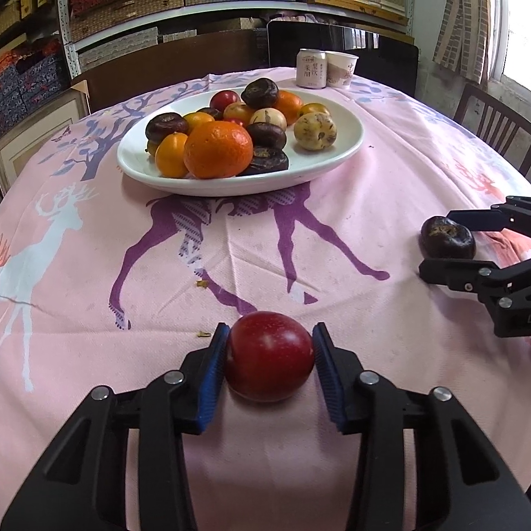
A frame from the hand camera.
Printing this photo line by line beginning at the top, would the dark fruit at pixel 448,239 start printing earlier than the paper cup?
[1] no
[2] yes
1
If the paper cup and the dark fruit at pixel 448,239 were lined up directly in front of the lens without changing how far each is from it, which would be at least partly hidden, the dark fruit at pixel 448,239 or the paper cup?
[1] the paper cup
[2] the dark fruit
1
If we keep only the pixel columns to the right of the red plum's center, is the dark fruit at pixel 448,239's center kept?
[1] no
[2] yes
2
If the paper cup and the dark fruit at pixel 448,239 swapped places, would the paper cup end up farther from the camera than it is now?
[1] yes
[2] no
2
